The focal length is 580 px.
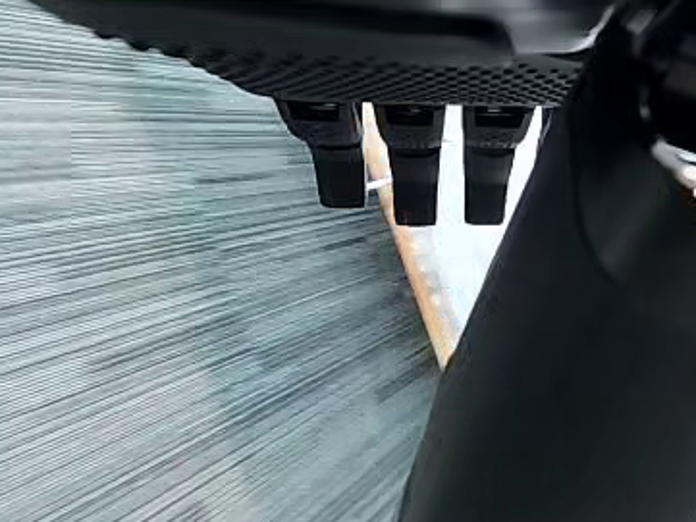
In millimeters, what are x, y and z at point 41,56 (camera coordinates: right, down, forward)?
(-353, -244, 763)

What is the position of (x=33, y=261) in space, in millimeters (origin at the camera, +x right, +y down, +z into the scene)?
(-324, -3, 705)

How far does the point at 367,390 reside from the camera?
959mm

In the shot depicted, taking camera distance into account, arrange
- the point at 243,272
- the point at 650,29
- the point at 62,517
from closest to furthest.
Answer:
the point at 650,29, the point at 62,517, the point at 243,272

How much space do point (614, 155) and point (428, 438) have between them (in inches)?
2.16

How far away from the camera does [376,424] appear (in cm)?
95.5

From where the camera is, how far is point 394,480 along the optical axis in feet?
3.115

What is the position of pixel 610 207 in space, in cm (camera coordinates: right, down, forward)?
(2.9, -0.6, 6.0)

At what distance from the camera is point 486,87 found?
0.084m

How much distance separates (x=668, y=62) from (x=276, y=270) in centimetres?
85.9

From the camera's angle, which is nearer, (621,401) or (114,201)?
(621,401)

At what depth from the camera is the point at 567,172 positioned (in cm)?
6.4

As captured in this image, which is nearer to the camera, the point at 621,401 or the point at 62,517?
the point at 621,401

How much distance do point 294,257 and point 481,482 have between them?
2.796 ft

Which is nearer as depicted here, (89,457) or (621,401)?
(621,401)

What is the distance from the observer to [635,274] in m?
0.060

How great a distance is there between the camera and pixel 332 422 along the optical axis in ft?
2.955

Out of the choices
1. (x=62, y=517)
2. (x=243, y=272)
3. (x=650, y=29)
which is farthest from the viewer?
(x=243, y=272)

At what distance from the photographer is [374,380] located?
97.5 cm

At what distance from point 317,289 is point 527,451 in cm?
86.8

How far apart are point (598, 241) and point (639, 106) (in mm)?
15

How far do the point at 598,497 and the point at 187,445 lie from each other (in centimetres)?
73.9

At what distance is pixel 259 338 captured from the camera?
2.819 ft
